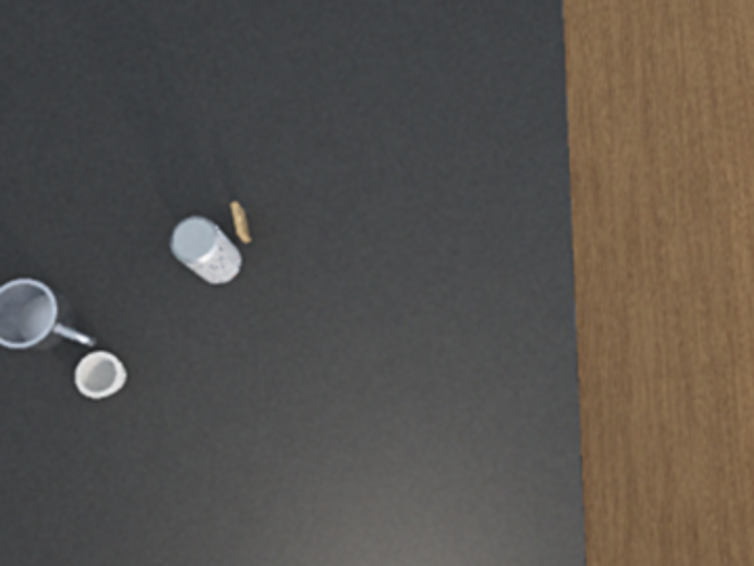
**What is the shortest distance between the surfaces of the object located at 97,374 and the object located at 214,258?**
134 mm

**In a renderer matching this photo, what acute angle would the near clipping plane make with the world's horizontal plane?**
10°

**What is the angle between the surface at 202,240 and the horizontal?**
1°

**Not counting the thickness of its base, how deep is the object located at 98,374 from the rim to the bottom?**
33 mm

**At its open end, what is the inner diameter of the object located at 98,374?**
41 mm

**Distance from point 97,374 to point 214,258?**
225 mm

